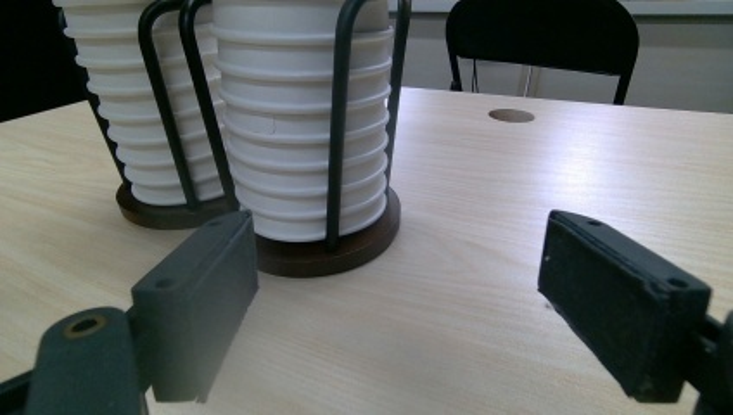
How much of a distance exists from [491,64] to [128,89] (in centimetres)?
147.0

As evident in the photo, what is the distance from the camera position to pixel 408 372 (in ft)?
0.489

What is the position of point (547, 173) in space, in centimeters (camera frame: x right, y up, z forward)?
(14.3, 2.6, 29.5)

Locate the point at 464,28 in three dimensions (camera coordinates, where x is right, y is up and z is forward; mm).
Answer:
(251, 455, 954)

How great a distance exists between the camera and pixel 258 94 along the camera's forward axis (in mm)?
162

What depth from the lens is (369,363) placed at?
0.153 m

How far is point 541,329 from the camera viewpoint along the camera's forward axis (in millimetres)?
166

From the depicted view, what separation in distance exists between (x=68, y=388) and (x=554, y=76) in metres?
1.611

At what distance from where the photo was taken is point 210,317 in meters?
0.074

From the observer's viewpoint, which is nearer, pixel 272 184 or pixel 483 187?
pixel 272 184

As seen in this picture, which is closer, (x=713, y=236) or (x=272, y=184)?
(x=272, y=184)

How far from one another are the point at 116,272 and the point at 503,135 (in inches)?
13.11

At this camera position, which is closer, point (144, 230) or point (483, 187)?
point (144, 230)

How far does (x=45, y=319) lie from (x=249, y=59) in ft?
0.512

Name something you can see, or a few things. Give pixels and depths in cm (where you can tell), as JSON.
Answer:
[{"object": "stacks", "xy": [298, 121], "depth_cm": 16.6}, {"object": "black wire rack", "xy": [341, 130]}]

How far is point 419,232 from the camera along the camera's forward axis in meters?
0.231

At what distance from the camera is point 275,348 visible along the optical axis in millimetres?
161

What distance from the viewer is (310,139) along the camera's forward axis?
0.168 metres
